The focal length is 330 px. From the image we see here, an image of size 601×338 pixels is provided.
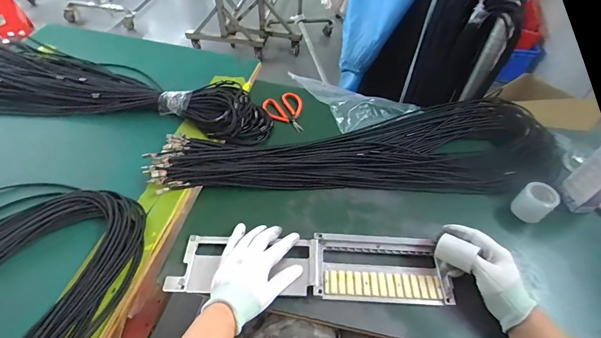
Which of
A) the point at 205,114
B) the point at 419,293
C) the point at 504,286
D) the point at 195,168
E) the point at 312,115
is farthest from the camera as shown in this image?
the point at 312,115

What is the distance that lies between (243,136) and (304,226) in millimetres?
224

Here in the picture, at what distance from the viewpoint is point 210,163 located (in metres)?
0.577

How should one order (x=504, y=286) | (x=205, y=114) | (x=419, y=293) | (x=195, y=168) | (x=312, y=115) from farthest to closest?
(x=312, y=115) > (x=205, y=114) > (x=195, y=168) > (x=419, y=293) > (x=504, y=286)

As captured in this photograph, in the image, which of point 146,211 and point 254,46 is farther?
point 254,46

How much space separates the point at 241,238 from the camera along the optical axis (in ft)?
1.649

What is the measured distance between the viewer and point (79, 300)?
1.451ft

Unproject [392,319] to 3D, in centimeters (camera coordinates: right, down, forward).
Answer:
(12.9, 21.1, 46.5)

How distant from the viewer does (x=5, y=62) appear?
0.731 m

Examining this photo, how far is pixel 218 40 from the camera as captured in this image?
209.2 centimetres

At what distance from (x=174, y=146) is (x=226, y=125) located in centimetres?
10.1

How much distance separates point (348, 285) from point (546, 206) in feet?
1.192

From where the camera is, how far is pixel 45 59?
743 millimetres

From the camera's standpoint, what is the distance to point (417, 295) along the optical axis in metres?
0.482

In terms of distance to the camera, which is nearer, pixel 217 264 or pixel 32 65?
pixel 217 264

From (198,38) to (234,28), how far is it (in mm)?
270

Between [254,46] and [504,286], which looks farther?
[254,46]

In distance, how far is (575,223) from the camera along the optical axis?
59.8 centimetres

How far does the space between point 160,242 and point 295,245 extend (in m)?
0.206

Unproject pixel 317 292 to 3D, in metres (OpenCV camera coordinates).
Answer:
(0.024, 0.175, 0.468)

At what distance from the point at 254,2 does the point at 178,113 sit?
5.363 feet

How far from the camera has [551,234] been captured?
0.585 meters

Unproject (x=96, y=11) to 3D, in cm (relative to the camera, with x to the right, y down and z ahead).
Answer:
(-139.9, -107.5, 226.4)
